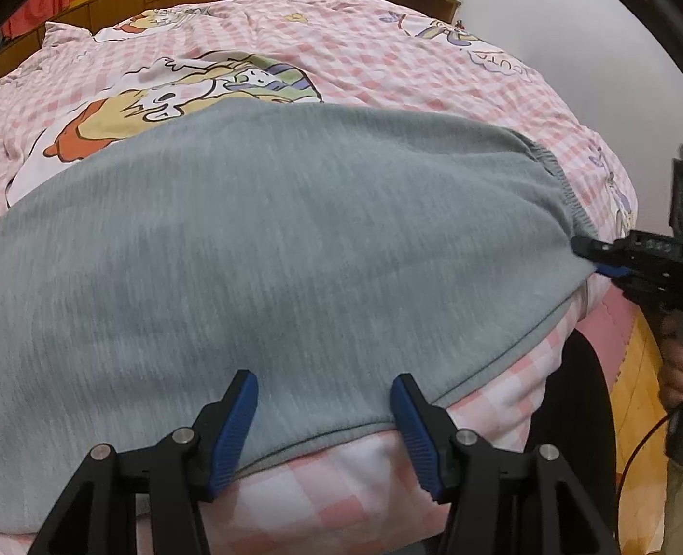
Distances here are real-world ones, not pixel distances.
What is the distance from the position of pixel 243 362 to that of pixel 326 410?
1.42 inches

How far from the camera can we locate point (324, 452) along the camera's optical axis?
94mm

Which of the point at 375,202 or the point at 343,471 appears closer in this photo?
the point at 343,471

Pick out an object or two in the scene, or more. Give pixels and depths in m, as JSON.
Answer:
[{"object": "bed", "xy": [359, 55], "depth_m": 0.322}]

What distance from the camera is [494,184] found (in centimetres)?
18.4

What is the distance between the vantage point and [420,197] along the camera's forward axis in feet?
0.52

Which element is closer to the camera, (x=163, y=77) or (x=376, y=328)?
(x=376, y=328)

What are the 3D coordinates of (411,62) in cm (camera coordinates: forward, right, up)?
(36.3, 11.3, 33.6)

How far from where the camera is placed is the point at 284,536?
0.07 meters

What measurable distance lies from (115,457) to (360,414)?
0.09m

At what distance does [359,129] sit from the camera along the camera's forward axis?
0.562 ft

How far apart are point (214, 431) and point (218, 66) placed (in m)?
0.36

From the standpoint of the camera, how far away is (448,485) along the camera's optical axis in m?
0.06

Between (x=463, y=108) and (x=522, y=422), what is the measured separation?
0.30 metres

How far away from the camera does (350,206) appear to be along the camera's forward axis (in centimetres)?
14.2

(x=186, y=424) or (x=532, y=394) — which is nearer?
(x=186, y=424)

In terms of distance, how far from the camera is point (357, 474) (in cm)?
9.1

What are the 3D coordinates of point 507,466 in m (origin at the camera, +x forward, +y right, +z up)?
(0.062, 0.049, -0.053)
